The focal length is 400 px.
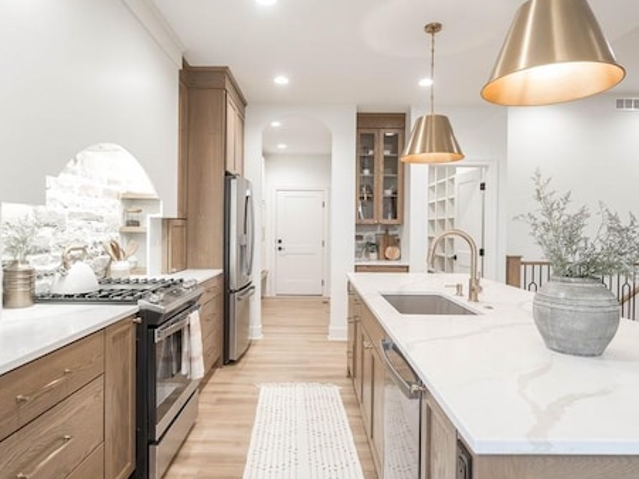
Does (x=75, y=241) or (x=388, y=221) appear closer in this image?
(x=75, y=241)

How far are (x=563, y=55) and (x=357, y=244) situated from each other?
4.59 metres

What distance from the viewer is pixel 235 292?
151 inches

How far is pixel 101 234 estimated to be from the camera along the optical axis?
8.99 ft

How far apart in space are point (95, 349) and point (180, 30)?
2.43 meters

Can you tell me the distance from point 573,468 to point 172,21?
3271mm

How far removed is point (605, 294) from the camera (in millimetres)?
1156

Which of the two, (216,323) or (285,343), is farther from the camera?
(285,343)

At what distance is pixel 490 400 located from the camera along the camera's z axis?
0.88 meters

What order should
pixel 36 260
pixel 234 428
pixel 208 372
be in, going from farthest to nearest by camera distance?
pixel 208 372
pixel 234 428
pixel 36 260

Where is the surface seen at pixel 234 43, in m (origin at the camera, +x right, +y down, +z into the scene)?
(-0.68, -1.57, 3.18)

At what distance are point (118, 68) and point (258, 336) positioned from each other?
10.7ft

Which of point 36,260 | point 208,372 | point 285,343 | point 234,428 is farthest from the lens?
point 285,343

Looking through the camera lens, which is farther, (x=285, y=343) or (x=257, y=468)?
(x=285, y=343)

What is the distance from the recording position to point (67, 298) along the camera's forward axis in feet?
6.38

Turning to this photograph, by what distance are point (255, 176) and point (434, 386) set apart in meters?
4.01

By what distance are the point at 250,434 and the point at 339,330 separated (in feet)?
7.50

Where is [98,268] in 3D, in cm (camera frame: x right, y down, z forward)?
(-141, 18, 259)

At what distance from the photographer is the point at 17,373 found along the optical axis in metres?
1.20

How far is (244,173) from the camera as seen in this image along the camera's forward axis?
15.3ft

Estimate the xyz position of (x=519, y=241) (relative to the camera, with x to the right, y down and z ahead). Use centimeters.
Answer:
(259, 2, 520)

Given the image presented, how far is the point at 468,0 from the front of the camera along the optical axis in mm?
2541

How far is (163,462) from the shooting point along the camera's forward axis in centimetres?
206
